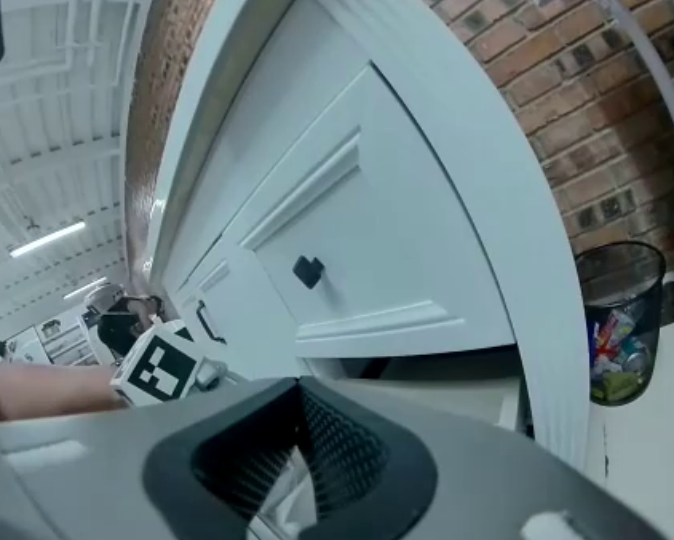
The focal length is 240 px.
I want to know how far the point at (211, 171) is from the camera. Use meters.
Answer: The camera is 0.287 meters from the point at (211, 171).
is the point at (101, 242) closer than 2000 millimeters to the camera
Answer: no
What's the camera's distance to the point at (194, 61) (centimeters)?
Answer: I'd estimate 16.5 centimeters.
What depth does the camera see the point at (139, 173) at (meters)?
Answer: 1.767 meters.
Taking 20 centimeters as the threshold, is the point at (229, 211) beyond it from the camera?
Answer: yes
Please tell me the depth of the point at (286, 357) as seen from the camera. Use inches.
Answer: Depth: 14.9 inches.
